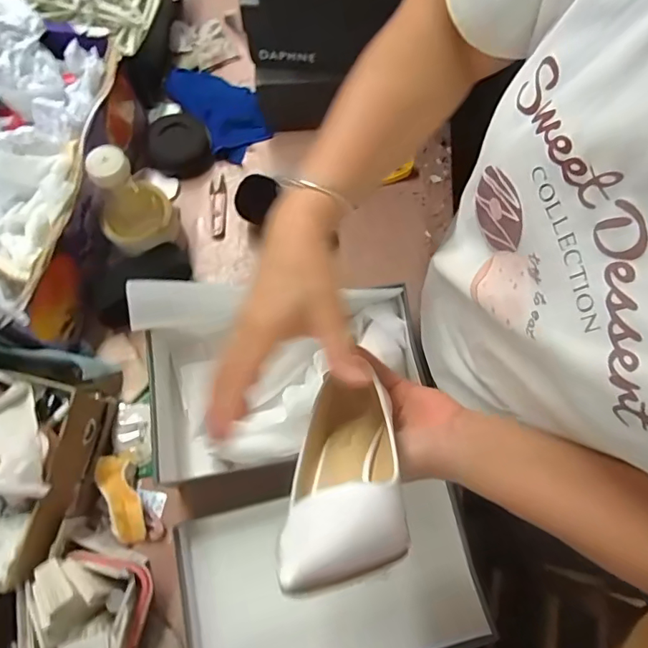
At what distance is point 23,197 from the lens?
56.0cm

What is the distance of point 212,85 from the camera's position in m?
0.76

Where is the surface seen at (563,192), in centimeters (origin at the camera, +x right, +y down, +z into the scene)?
(12.4, -6.8, 25.1)

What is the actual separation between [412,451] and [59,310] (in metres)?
0.44

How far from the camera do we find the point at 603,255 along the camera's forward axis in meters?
0.24

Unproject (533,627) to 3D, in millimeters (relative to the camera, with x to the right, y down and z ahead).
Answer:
(458, 661, 1088)

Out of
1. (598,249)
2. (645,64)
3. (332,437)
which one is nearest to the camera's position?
(645,64)

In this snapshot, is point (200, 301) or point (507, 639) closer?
point (200, 301)

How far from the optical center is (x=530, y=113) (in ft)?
0.86

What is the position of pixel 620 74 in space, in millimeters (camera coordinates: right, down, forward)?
(130, -109, 211)

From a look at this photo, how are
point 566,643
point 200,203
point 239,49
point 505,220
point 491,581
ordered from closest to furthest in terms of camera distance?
point 505,220 → point 200,203 → point 239,49 → point 566,643 → point 491,581

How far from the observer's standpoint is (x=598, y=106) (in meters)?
0.22

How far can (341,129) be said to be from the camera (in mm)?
346

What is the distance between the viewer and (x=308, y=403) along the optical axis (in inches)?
20.36

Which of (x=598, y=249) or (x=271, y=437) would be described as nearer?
(x=598, y=249)

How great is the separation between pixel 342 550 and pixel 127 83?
670mm

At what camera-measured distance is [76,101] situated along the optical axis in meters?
0.60

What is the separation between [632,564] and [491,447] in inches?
4.13

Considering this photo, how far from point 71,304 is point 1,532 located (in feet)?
0.81

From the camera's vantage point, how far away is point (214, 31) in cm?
79.0

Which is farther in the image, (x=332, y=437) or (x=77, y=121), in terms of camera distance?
(x=77, y=121)

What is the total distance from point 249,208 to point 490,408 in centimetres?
40.3

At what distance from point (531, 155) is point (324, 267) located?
5.79 inches
